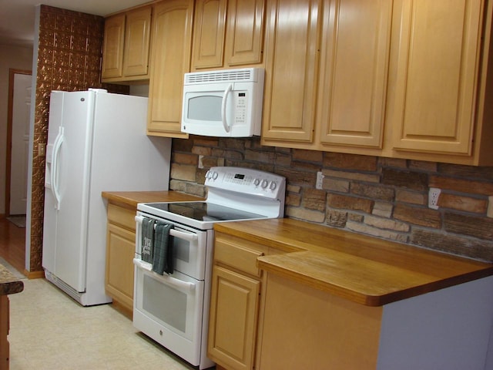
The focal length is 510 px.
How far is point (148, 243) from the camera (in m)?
3.150
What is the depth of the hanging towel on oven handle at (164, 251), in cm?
295.9
